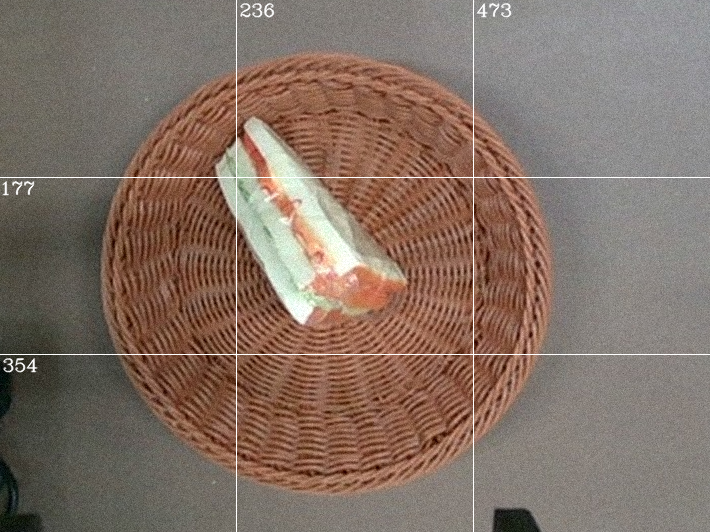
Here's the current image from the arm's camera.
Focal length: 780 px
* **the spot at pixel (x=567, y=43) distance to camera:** 52.1 cm
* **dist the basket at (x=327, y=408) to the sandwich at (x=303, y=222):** 17.6 cm
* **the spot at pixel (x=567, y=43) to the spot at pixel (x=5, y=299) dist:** 44.5 cm
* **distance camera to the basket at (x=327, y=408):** 57.4 cm
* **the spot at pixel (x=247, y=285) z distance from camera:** 55.7 cm
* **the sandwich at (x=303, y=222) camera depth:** 45.2 cm
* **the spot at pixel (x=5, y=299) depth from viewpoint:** 58.5 cm
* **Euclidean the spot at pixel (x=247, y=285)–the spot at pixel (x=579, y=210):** 24.0 cm
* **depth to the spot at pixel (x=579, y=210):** 54.6 cm
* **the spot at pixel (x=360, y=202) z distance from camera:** 53.6 cm
